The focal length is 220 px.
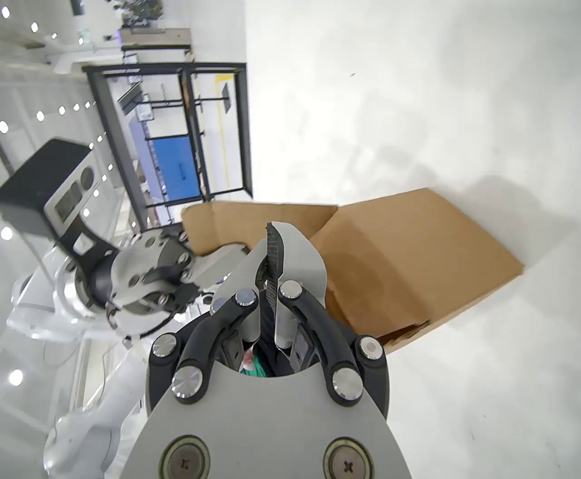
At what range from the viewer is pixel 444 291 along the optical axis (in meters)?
0.10

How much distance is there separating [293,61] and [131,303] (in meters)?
0.32

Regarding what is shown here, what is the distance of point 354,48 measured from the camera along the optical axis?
0.594 feet

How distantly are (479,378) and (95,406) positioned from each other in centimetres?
64.1

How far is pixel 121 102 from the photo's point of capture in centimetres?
200.2

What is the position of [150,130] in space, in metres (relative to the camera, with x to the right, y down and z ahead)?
(-2.101, -1.600, 3.490)

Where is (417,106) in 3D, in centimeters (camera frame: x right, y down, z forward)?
(10.0, -8.8, 14.8)

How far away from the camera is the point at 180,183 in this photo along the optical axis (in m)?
3.51

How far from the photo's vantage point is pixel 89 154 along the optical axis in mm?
153

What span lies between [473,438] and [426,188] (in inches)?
8.57

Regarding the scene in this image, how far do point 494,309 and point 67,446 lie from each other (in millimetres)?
684

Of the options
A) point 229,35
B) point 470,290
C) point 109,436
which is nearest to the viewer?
point 470,290

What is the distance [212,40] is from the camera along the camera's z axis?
82.53 inches

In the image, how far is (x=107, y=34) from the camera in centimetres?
342.0

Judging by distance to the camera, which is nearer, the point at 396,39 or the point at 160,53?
the point at 396,39

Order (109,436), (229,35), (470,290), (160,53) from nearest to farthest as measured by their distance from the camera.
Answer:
(470,290) < (109,436) < (229,35) < (160,53)

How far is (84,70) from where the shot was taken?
798 millimetres

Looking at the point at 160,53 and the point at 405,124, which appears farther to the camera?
the point at 160,53

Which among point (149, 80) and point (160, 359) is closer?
point (160, 359)

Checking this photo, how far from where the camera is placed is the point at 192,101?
1018mm

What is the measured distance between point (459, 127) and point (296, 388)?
6.62 inches

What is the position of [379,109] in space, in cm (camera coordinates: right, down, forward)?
(8.5, -10.0, 17.6)

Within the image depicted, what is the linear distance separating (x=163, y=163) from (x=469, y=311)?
3914mm
